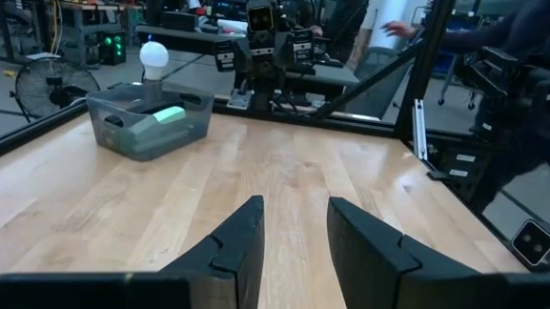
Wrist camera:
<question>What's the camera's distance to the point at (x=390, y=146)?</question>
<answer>Maybe 72.6 cm.</answer>
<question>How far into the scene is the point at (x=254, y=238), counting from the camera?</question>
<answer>Roughly 7.7 cm.</answer>
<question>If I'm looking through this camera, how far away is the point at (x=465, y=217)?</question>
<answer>48.1 cm.</answer>
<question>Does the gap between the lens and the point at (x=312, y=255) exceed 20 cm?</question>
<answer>Yes</answer>
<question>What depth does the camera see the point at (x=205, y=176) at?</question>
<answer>Close to 47.1 cm.</answer>
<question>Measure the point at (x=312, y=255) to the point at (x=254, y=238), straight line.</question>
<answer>Approximately 29.2 cm.</answer>
